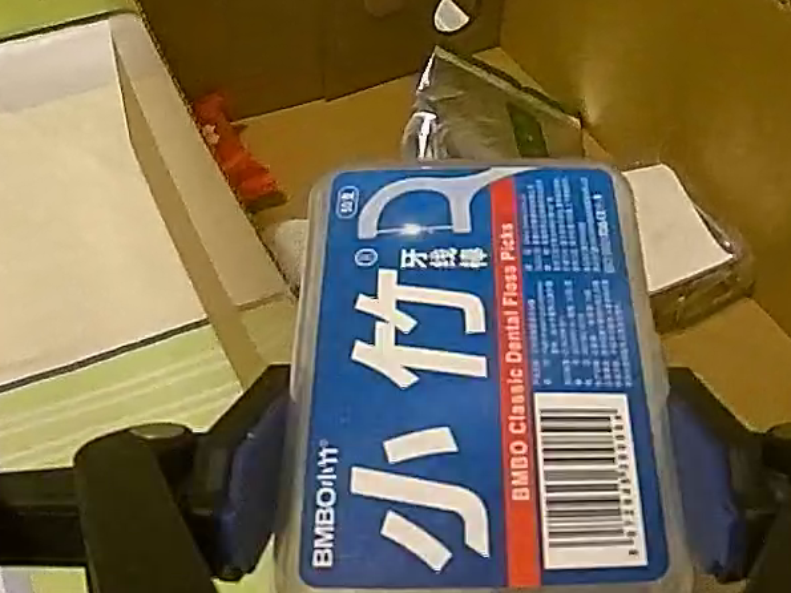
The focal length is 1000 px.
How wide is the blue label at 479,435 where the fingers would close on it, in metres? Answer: Approximately 0.045 metres.
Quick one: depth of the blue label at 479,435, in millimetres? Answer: Looks like 127 millimetres.
